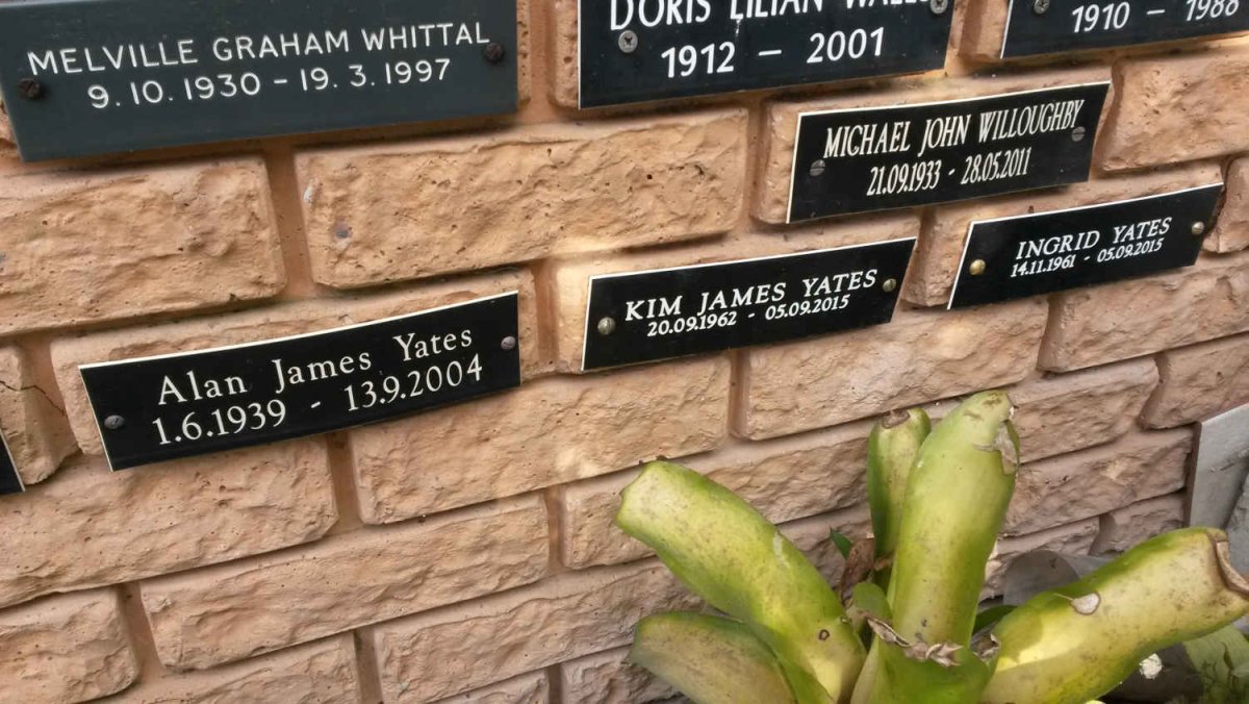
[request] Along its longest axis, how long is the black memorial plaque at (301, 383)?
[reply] Somewhere around 19.3 cm.
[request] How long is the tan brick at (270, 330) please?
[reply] I'd say 21.4 cm.
